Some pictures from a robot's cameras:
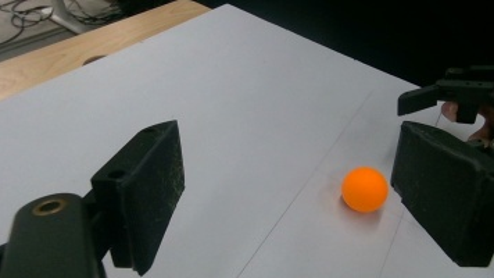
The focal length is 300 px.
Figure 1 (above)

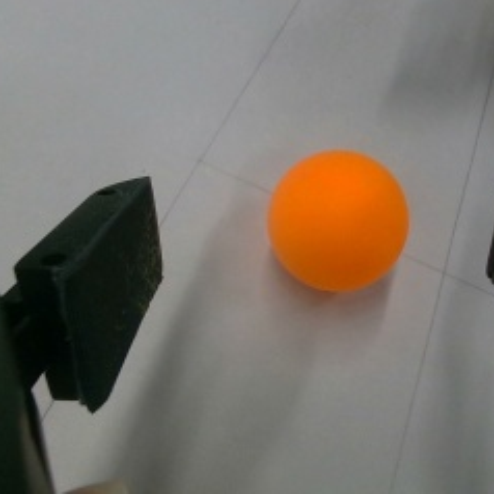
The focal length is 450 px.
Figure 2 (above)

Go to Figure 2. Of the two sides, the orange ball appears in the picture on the right.
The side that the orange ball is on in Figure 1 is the right.
